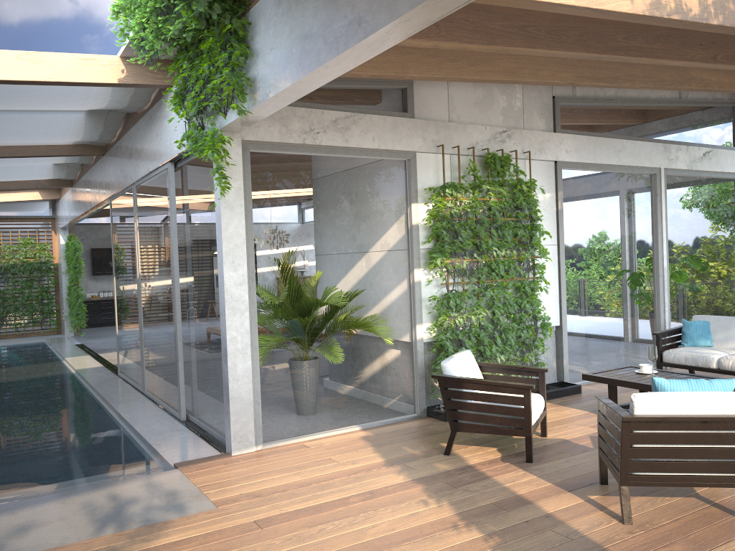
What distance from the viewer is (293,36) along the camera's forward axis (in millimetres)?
3924

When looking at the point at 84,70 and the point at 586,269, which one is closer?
the point at 84,70

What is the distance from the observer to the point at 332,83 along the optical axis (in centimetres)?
585

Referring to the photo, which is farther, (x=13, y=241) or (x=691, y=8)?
(x=13, y=241)

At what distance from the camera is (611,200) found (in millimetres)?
7924

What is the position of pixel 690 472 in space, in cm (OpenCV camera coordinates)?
(186, 113, 366)

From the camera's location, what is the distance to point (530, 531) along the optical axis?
3.63 m

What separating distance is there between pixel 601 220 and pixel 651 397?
181 inches

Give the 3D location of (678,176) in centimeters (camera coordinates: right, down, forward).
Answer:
(422, -134, 863)

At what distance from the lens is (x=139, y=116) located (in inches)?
306

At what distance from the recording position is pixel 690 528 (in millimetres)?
3599

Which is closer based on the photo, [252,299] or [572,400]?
[252,299]

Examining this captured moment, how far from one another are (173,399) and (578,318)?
476cm

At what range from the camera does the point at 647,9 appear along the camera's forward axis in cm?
464

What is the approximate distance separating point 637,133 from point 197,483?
676cm

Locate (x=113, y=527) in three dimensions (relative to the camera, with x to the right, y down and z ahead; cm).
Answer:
(-157, 157, 395)

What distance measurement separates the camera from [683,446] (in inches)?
144

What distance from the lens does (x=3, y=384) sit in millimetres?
9813

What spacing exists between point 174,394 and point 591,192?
5.40 m

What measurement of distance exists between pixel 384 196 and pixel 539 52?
1892 mm

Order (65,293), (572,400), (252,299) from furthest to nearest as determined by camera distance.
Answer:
(65,293) → (572,400) → (252,299)

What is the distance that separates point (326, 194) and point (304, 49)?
214cm

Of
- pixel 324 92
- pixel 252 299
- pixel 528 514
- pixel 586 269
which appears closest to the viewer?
pixel 528 514
